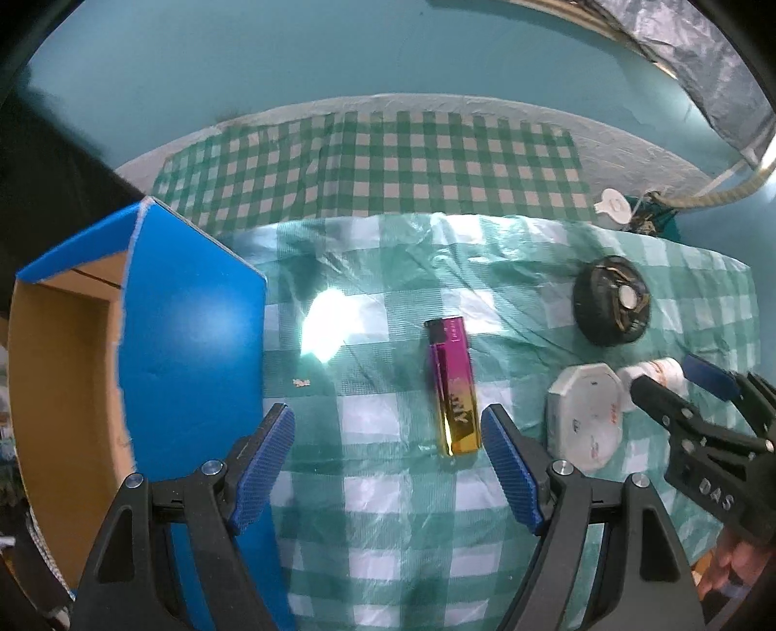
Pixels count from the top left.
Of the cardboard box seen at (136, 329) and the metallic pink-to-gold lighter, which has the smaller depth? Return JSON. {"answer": "cardboard box"}
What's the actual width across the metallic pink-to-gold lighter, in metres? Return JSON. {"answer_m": 0.022}
